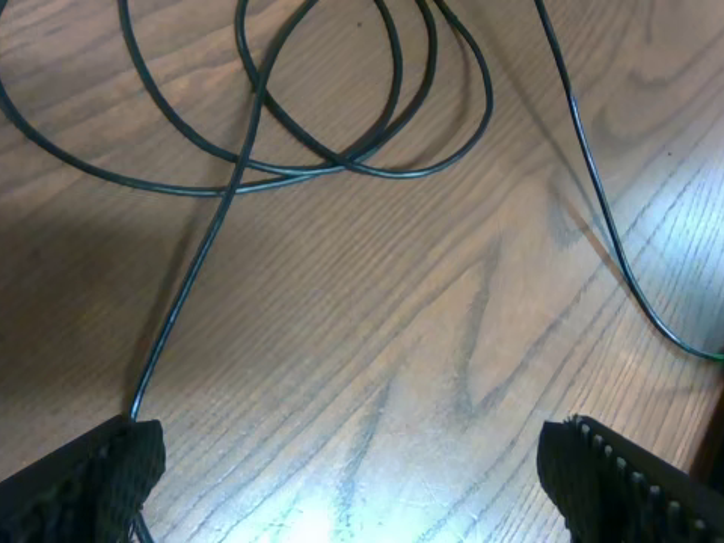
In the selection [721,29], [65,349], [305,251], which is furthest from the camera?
[721,29]

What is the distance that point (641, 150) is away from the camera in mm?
386

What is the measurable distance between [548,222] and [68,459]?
314 mm

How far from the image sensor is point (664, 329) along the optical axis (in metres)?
0.339

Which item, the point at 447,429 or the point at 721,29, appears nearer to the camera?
the point at 447,429

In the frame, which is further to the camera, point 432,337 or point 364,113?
point 364,113

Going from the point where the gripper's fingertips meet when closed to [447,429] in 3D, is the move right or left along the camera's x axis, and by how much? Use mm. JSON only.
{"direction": "right", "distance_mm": 48}

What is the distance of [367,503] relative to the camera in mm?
239

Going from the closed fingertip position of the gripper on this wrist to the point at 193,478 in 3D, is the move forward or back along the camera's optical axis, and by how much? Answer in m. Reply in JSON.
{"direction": "forward", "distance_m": 0.120}

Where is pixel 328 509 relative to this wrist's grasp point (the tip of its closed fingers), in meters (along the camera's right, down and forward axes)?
(-0.014, 0.079, 0.137)

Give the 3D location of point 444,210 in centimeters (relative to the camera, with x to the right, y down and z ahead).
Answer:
(5.0, -3.7, 30.2)

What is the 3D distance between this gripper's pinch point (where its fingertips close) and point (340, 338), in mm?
162

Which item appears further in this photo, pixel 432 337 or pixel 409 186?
pixel 409 186

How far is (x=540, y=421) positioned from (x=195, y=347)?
19.8 centimetres

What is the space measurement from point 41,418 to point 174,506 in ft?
0.219

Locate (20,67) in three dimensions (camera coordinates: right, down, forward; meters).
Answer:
(-0.167, -0.100, 0.235)

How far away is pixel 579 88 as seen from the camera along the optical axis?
1.244 ft

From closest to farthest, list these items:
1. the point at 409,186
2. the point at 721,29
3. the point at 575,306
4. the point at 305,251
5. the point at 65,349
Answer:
1. the point at 65,349
2. the point at 305,251
3. the point at 409,186
4. the point at 575,306
5. the point at 721,29

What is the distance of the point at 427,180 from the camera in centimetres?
30.4

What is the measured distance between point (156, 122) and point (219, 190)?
0.049 metres

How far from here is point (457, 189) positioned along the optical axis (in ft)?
1.017

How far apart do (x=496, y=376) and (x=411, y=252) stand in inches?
3.43

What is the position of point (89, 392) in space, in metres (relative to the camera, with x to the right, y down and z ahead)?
(-0.118, 0.053, 0.210)

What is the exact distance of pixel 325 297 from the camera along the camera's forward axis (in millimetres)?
259

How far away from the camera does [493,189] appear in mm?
321

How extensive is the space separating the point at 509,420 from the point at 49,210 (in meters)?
0.261

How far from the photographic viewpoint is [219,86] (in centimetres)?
27.1
